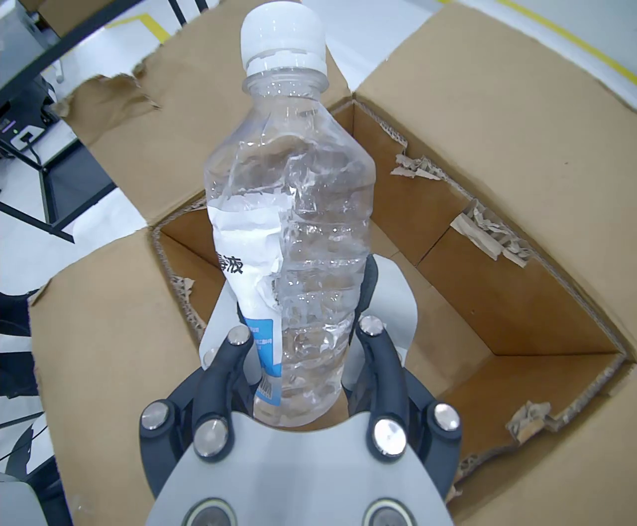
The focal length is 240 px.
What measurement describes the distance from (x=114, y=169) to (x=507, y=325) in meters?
0.393

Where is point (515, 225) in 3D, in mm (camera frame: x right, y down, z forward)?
(145, -26, 162)

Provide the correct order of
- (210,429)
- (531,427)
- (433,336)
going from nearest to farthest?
1. (210,429)
2. (531,427)
3. (433,336)

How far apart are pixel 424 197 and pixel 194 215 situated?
219mm

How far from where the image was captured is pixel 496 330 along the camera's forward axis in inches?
9.72

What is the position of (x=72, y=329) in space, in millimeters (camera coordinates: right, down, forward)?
(-189, 53, 186)

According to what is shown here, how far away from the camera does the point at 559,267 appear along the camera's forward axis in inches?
5.88

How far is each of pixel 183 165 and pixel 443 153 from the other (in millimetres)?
222

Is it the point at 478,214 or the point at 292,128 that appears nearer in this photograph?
the point at 292,128

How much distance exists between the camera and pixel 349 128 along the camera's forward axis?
0.250 metres

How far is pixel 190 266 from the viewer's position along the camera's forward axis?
24.2cm

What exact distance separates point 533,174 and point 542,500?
0.202m

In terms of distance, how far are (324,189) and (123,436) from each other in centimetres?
20.5

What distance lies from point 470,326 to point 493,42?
0.293 meters

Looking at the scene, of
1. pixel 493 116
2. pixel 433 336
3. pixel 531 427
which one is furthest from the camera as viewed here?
pixel 433 336

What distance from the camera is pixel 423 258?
291 mm

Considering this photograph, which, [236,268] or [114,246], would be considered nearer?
[236,268]

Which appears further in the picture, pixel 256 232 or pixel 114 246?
pixel 114 246

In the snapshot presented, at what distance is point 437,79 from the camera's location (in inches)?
7.71

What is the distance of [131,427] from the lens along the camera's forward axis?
0.158m

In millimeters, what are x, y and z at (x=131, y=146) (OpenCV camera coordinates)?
(-157, -103, 205)

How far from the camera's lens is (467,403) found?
0.225 metres

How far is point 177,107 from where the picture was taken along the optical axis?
0.207 meters
